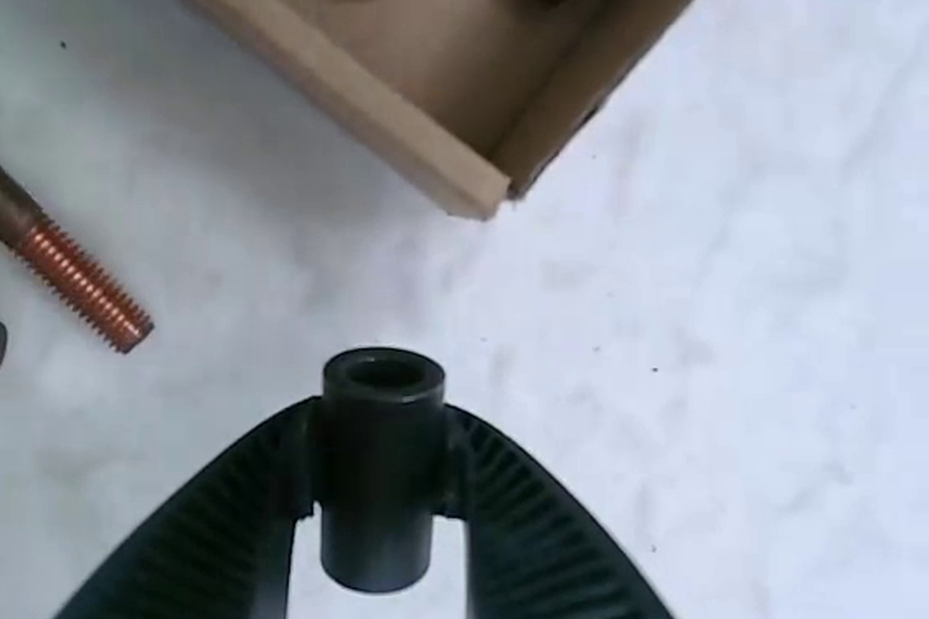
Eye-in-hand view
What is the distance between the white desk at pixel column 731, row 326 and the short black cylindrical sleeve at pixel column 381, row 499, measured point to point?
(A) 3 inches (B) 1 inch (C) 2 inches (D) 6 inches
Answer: (A)
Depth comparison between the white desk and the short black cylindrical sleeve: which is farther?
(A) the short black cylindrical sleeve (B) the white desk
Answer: (B)
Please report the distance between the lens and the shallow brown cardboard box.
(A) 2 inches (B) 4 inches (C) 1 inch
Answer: (B)
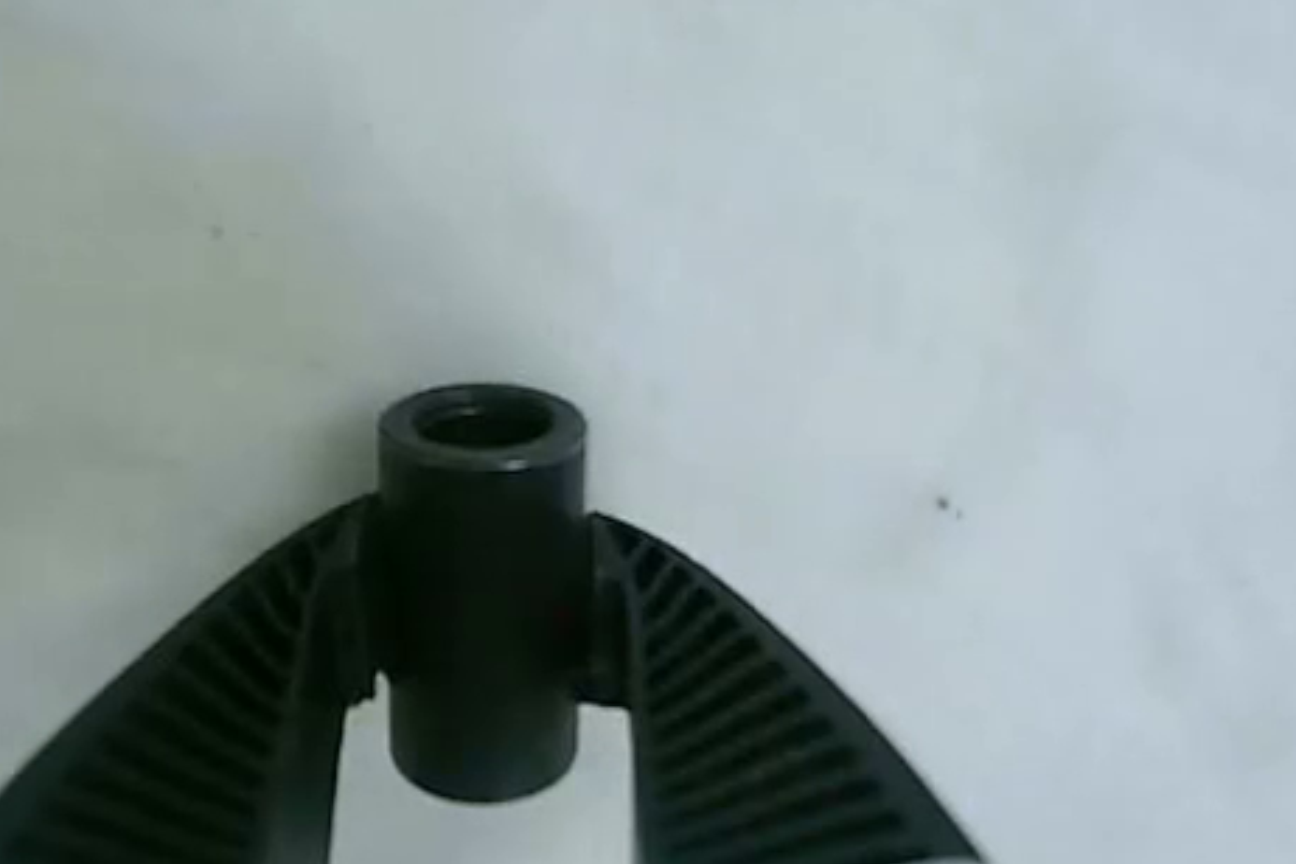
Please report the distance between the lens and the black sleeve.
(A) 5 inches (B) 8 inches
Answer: (A)
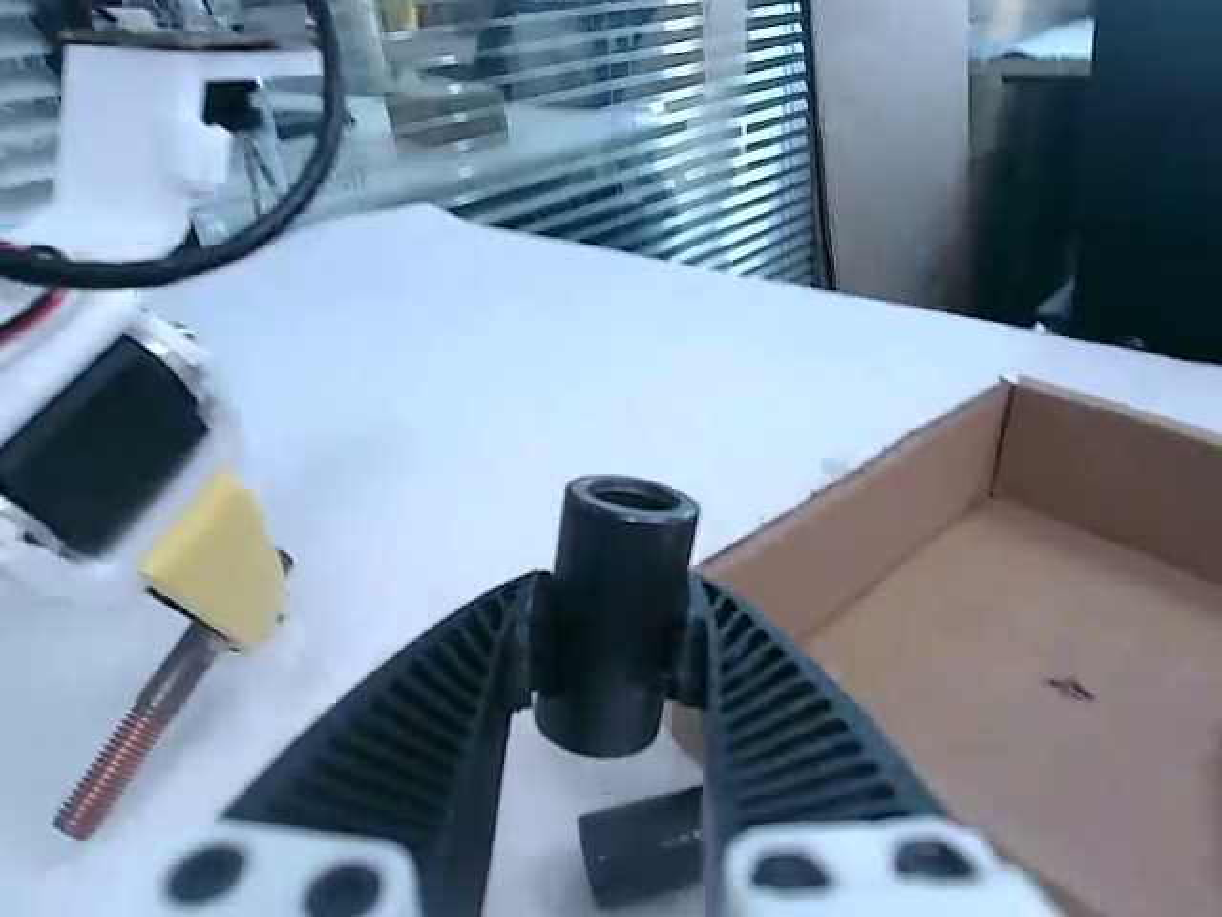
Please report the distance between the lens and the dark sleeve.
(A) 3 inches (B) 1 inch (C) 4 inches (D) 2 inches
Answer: (C)
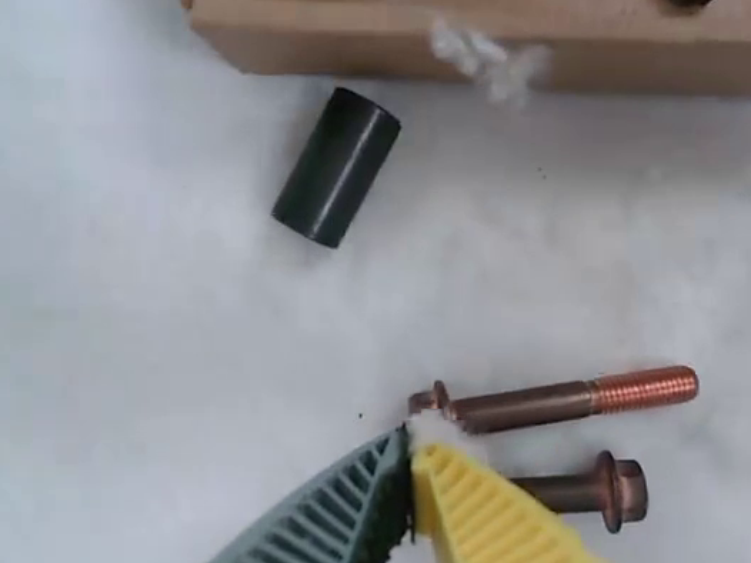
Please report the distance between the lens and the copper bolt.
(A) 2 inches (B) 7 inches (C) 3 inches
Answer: (B)
